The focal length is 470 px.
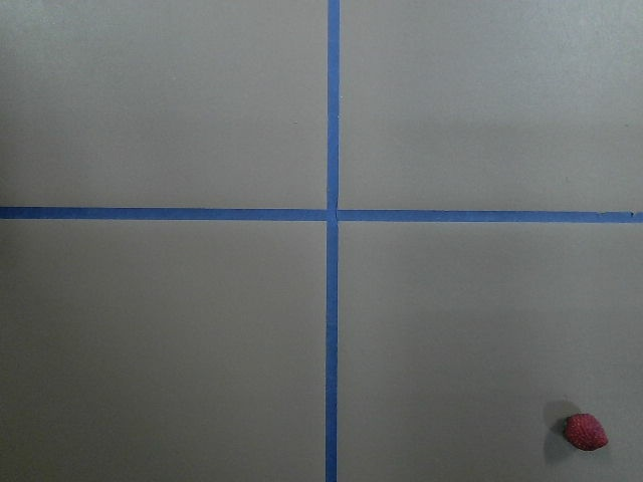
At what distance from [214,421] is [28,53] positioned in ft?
1.14

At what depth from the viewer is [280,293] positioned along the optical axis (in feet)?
1.31

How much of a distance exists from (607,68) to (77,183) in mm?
466

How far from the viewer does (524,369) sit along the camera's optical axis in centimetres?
40.9

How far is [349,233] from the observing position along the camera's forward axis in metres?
0.40

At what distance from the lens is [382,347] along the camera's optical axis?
403 mm

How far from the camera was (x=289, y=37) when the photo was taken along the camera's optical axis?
1.300 ft

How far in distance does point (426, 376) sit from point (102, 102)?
1.181 ft

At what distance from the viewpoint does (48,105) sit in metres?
0.39

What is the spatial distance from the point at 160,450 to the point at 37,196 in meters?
0.24

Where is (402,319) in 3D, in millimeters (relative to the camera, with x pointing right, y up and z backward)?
(69, -66, -404)

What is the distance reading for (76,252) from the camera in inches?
15.45

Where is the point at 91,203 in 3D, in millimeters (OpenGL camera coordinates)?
(-193, 34, -392)

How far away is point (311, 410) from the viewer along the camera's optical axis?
401mm
